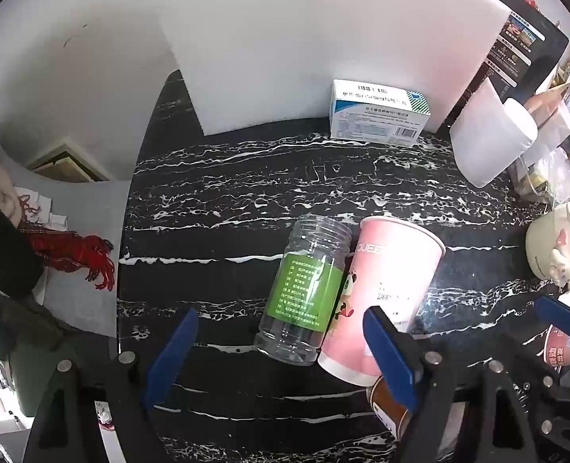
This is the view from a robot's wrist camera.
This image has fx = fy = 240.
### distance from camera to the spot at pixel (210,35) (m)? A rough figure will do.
0.19 meters.

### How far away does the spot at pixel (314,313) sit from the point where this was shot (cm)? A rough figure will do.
20 centimeters.

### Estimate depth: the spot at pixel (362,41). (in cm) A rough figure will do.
19 centimeters.

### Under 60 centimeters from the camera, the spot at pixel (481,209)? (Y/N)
Y.

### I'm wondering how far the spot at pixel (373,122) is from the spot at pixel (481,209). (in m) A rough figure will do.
0.21 meters.

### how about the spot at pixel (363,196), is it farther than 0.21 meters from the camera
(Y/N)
Y.

